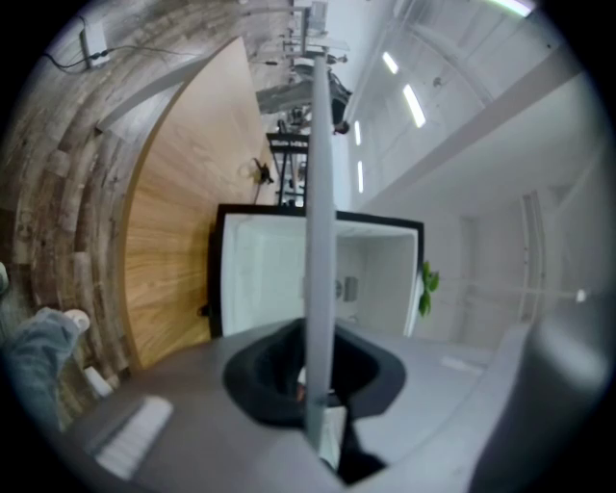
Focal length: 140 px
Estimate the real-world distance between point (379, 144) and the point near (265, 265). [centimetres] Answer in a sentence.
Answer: As the crow flies, point (379, 144) to the point near (265, 265) is 431.0 cm.
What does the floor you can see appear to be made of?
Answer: Wood or wood-look planks
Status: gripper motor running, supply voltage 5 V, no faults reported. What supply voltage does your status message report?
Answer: The reported supply voltage is 5 V.
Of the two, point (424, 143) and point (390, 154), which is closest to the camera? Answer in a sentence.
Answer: Comparing point (424, 143) and point (390, 154), the smaller distance from the camera belongs to point (424, 143).
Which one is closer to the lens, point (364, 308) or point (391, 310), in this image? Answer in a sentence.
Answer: Of point (364, 308) and point (391, 310), nearest the camera position is point (391, 310).
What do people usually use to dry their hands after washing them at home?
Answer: A towel
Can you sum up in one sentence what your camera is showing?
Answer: It is a sideways fisheye view of an indoor room, with a grey gripper in front of a white, dark-rimmed container beside a light tabletop, and ceiling lights in the background.
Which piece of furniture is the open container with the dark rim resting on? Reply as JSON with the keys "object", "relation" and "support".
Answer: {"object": "container with dark rim", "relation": "on", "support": "table"}
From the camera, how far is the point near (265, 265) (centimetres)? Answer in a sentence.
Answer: As far as I can tell, the point near (265, 265) is 45.7 cm from the camera.
